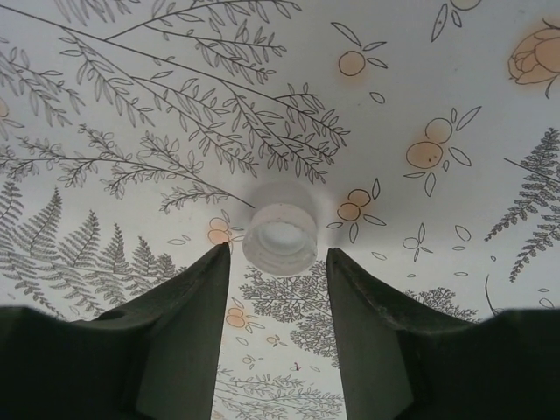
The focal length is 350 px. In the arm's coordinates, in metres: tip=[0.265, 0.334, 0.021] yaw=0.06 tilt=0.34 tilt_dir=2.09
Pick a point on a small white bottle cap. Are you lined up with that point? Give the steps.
Small white bottle cap: at (281, 238)
Spot straight below the gripper: (280, 242)
Error right in the picture ≈ 0.000 m
Error up in the picture ≈ 0.002 m
Picture right, in the arm's axes = (cos(yaw), sin(yaw)) = (cos(0.06), sin(0.06)) = (0.998, 0.060)
Picture up, in the arm's axes = (-sin(yaw), cos(yaw)) = (-0.060, 0.998)
Move = error right · picture right + error up · picture up = 0.000 · (0.998, 0.060) + 0.002 · (-0.060, 0.998) = (0.000, 0.002) m
Target = tip + move = (0.265, 0.334) + (0.000, 0.002) = (0.265, 0.336) m
Length of the move = √(0.000² + 0.002²) = 0.002 m
Lined up (within 0.02 m)? 0.002 < 0.02, so yes
